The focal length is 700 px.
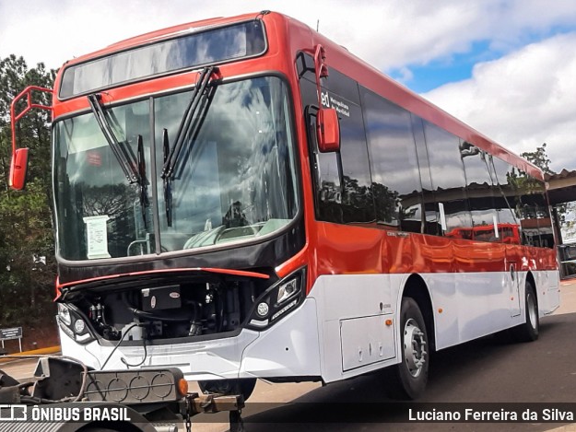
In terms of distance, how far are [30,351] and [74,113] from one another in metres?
24.1

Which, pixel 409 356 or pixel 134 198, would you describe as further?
pixel 409 356

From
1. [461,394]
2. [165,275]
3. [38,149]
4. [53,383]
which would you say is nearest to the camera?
[53,383]

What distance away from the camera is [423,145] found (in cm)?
917

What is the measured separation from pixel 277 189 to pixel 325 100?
1.22 metres

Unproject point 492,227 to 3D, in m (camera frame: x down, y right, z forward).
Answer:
(0.18, 3.42, 11.64)

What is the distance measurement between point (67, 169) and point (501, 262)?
7769 millimetres

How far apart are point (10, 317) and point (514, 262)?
86.6ft

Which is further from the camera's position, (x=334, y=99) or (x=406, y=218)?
(x=406, y=218)

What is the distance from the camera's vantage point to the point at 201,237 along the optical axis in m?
5.84

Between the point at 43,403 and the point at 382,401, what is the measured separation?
16.0 feet

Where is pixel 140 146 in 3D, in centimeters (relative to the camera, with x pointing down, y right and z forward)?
(-61, -129, 610)

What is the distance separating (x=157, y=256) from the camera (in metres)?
5.85

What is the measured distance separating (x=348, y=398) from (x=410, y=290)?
1640mm

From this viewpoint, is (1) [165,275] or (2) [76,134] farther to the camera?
(2) [76,134]

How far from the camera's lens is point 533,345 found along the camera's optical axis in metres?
12.4

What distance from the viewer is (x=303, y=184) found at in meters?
5.83

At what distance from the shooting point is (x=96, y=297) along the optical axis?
6158 mm

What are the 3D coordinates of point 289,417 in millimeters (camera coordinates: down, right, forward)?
(2206, 20, 7609)

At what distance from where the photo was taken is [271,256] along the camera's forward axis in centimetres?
562

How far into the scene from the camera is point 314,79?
20.9 ft

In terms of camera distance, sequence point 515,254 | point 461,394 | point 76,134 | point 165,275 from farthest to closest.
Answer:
point 515,254
point 461,394
point 76,134
point 165,275

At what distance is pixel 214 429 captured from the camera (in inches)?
291
